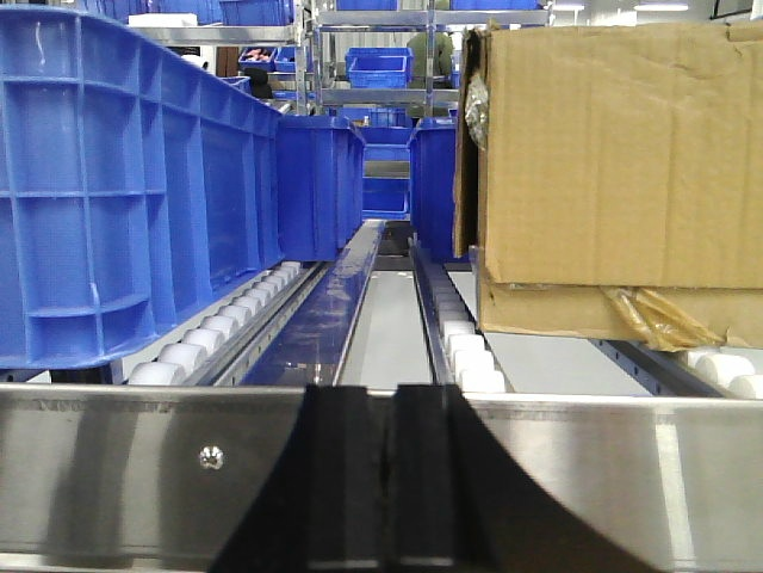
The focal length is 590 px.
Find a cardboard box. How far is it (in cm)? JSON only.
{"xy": [615, 172], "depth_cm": 36.2}
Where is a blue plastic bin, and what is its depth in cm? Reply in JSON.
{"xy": [138, 214], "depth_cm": 31.3}
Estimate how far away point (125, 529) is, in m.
0.227
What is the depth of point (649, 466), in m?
0.229
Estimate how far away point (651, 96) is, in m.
0.355
